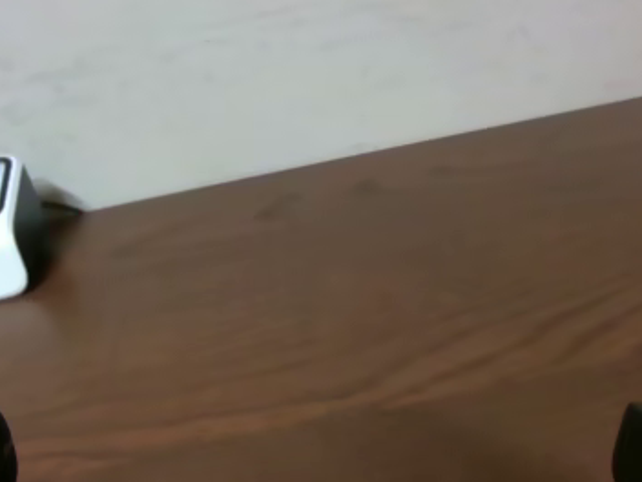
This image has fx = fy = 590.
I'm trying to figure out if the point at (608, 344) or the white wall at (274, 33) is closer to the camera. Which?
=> point at (608, 344)
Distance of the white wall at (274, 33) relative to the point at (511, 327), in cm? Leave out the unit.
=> 33.0
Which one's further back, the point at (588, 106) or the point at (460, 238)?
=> point at (588, 106)
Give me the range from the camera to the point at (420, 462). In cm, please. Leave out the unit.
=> 27.4
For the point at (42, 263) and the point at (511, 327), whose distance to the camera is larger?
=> point at (42, 263)
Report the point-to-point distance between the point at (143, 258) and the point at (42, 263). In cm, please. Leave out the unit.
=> 9.8
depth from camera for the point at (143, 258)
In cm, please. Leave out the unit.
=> 48.5
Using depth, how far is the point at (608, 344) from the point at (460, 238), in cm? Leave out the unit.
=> 13.7
